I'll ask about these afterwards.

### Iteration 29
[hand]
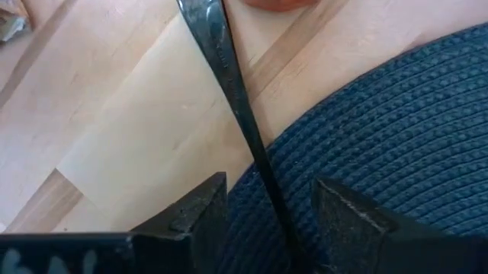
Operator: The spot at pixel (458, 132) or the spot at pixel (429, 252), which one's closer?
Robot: spot at pixel (429, 252)
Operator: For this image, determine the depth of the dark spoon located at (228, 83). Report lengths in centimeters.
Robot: 11.8
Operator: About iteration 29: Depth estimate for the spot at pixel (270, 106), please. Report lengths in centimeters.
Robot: 11.7

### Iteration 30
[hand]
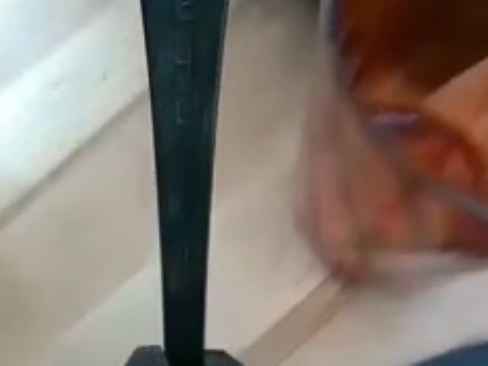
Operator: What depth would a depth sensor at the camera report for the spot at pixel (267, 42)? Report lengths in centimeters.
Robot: 27.0
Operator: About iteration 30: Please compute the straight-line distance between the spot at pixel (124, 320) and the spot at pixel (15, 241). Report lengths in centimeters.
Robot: 4.9
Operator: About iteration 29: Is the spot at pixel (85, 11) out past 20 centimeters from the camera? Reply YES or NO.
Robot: NO
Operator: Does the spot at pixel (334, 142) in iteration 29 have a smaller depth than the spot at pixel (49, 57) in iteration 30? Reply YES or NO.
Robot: YES
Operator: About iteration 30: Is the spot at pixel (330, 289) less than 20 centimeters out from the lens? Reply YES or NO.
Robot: NO
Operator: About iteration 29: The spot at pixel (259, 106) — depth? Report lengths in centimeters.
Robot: 11.8
